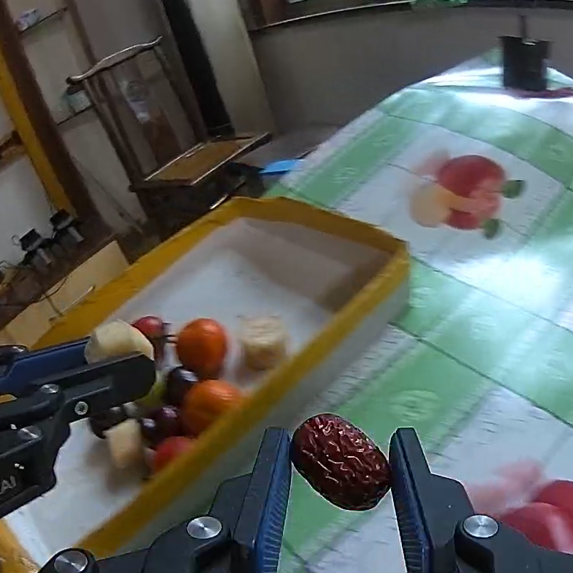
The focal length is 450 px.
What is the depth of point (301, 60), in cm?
167.6
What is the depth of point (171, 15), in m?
1.397
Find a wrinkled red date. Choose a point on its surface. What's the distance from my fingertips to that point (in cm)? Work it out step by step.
Where the fingertips would meet: pixel (335, 451), depth ≈ 12.9 cm
Wrinkled red date: pixel (337, 460), depth ≈ 11.2 cm
Ahead = object depth - fingertip depth = 11.2 - 12.9 = -1.7 cm
Right of the fingertips ≈ 0.1 cm
Down from the fingertips ≈ -0.3 cm
Straight-line distance = √(ahead² + right² + down²) = √((-1.7)² + 0.1² + (-0.3)²) = 1.7 cm
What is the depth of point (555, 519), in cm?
16.6
